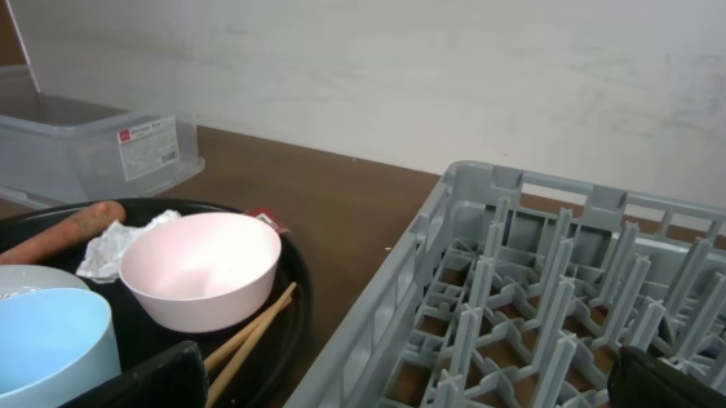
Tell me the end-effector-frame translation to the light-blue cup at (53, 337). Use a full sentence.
Using the gripper's own axes, the move from the fingertips to the light-blue cup at (53, 337) is 20.2 cm to the left, 9.4 cm down and 11.4 cm forward.

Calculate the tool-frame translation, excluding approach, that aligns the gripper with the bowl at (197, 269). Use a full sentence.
The in-plane displacement from the gripper axis to the bowl at (197, 269) amounts to 18.7 cm to the left and 13.3 cm down.

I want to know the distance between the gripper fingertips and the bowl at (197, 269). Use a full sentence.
Right now, the bowl at (197, 269) is 33.9 cm from the gripper tips.

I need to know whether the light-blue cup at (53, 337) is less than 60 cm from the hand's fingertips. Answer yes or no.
yes

